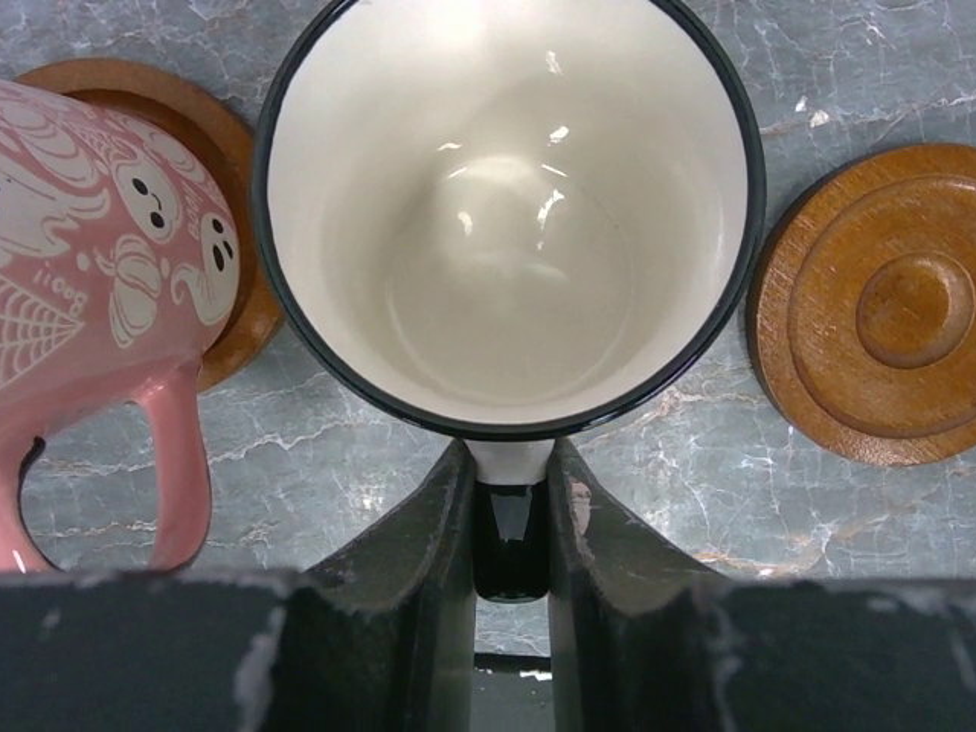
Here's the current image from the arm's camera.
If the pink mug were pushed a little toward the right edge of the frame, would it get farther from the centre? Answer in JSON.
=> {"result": "no"}
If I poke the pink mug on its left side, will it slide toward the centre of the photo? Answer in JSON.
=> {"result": "yes"}
